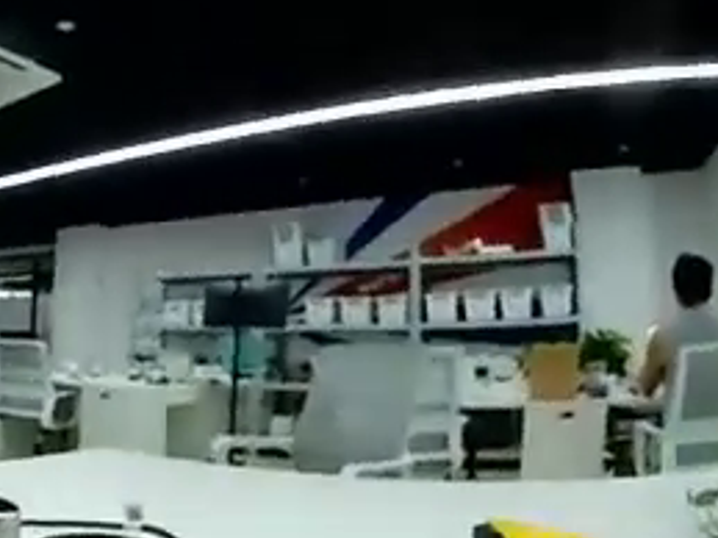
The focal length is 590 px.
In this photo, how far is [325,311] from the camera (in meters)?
5.392

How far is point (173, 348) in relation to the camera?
5.190 metres

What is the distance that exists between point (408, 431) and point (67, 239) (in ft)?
14.879

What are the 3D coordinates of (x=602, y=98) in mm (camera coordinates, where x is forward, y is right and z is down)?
(4337, 2074, -1307)

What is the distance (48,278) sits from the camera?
483.0cm

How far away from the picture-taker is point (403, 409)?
172.9 cm

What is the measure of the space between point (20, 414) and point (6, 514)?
3648mm

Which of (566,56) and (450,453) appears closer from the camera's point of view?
(450,453)

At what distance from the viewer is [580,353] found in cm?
279.5

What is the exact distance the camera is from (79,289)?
500.9cm

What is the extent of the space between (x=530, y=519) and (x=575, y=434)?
6.587ft

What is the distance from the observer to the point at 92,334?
4.953 m

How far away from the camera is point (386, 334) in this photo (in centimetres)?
520.2

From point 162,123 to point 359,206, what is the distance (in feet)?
7.153

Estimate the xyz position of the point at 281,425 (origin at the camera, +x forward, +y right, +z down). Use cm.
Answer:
(518.3, -66.3, 142.5)

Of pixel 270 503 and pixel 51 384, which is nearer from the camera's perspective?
pixel 270 503

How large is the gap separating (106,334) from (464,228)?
11.236 feet

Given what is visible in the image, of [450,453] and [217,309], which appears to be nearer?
[450,453]

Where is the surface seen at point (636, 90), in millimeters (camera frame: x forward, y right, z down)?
(4163, 2323, -1340)

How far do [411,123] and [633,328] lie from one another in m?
2.525

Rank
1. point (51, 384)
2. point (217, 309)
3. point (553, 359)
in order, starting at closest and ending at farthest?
point (553, 359), point (51, 384), point (217, 309)

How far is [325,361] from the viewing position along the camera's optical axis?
1928 mm

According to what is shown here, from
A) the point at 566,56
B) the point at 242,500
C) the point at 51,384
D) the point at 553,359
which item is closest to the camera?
the point at 242,500
